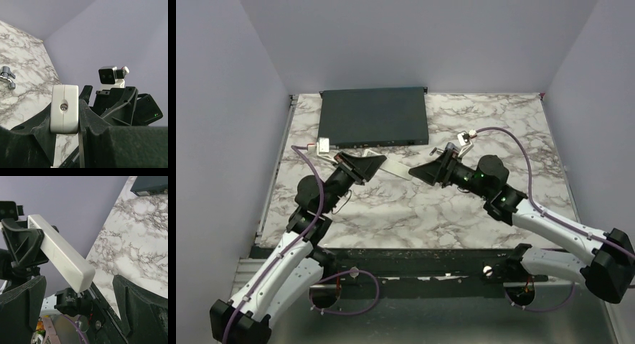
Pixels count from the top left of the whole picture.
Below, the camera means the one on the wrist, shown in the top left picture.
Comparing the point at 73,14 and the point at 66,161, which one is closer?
the point at 66,161

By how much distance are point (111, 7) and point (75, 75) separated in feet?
1.513

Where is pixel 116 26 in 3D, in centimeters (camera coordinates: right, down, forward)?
(19.2, -33.7, 82.2)

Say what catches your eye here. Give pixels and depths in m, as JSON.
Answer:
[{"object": "chrome fitting", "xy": [5, 75], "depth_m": 0.466}]

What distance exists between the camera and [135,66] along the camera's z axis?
78.4 centimetres

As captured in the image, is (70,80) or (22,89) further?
(70,80)

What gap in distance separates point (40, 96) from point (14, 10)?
1.419 feet

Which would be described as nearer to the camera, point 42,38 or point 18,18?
point 18,18

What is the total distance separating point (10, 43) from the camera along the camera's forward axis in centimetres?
61.7

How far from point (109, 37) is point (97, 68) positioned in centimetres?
19.7

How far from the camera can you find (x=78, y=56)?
35.33 inches

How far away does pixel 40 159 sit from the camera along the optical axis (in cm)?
6.9

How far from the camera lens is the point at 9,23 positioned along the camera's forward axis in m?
0.692

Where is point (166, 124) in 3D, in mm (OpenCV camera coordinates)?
(428, 213, 735)

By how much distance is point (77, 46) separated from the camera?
90.3 cm

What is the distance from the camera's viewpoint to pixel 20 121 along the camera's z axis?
0.454 m

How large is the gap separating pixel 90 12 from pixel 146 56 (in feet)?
1.461

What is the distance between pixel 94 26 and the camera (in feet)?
2.838
